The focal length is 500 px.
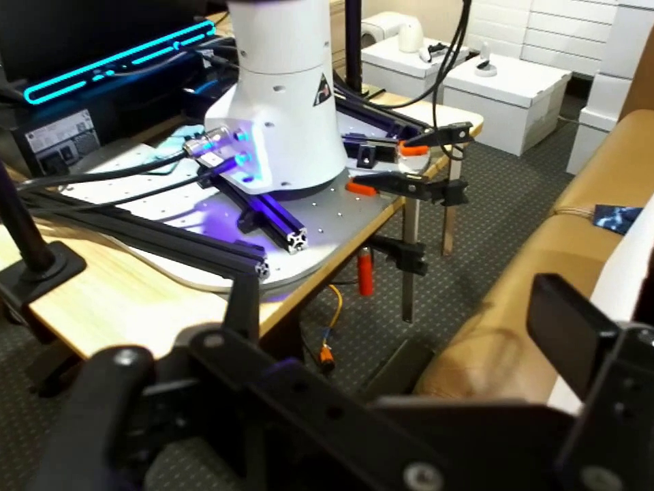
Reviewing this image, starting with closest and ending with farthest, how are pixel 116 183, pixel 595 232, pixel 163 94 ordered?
1. pixel 116 183
2. pixel 163 94
3. pixel 595 232

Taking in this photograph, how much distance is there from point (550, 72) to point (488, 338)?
1.82m

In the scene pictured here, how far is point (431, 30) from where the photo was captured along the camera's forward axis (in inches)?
105.47

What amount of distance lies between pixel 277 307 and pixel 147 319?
13.4 cm

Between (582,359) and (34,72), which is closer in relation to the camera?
(582,359)

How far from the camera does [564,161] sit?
2.11 meters

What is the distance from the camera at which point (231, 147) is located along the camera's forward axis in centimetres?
61.8

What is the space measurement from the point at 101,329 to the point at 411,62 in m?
2.14

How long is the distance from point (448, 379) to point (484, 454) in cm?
73.7

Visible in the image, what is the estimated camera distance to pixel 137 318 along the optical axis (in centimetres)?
50.8

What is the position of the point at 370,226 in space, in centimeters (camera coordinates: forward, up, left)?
(62.0, 2.3, -5.3)

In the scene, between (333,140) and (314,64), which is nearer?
(314,64)

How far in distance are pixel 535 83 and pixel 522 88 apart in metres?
0.09

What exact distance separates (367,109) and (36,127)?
49.0cm

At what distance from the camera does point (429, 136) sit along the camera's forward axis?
0.71 metres

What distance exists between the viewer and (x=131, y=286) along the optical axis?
0.54m

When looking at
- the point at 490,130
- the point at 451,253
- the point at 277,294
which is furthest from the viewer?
the point at 490,130

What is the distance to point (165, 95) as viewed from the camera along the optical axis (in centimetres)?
85.9

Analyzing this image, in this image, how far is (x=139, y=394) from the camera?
96 mm

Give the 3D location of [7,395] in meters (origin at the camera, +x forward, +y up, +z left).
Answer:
(1.279, -0.395, 0.841)

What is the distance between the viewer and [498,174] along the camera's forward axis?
2.05 metres

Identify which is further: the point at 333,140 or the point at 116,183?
the point at 116,183

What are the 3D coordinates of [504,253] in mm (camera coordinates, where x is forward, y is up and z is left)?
(1662, -26, -578)
